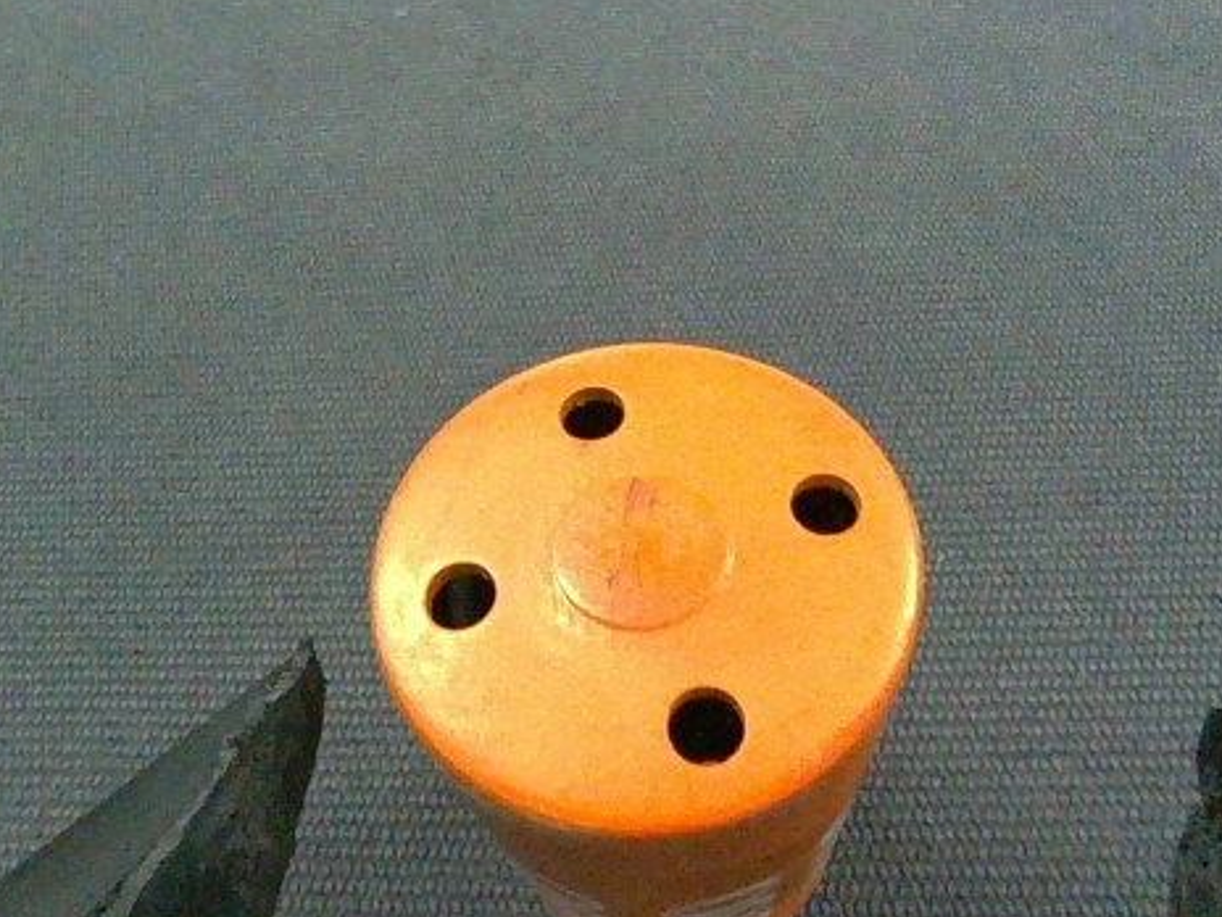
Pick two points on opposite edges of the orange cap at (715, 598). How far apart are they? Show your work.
True size ≈ 4.1 cm
Endpoints: (466, 786), (889, 467)
Size in the image = √((889 - 466)² + (786 - 467)²) = 530 px
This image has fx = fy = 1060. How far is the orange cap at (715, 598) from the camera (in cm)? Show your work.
Distance = focal length × true size / size in the image = 1060 × 4.1 / 530 = 8.2 cm
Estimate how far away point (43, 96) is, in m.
0.274
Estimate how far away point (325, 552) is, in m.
0.185
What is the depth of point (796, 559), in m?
0.082
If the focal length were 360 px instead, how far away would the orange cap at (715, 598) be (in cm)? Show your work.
Distance = focal length × true size / size in the image = 360 × 4.1 / 530 = 2.8 cm
